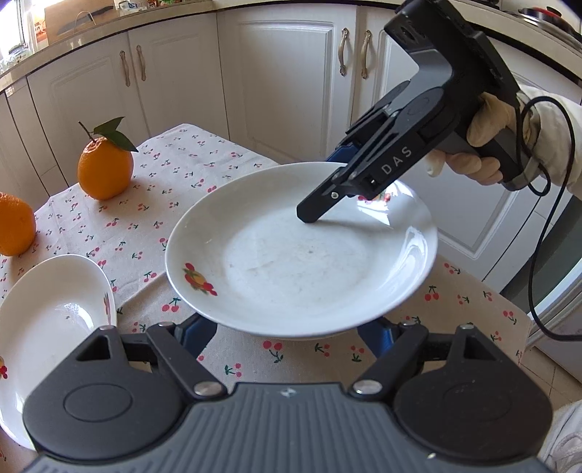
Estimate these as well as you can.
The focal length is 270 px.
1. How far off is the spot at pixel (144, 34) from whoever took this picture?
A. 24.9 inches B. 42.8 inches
A
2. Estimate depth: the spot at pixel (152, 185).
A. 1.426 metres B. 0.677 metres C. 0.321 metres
C
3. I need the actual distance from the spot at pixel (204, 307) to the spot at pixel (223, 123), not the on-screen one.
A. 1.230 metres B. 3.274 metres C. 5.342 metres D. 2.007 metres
A
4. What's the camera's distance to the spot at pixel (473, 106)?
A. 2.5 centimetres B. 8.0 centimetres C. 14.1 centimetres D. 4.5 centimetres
C
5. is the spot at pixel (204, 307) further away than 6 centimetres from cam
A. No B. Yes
B
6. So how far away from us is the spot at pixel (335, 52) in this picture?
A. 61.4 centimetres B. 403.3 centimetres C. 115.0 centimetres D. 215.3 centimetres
A
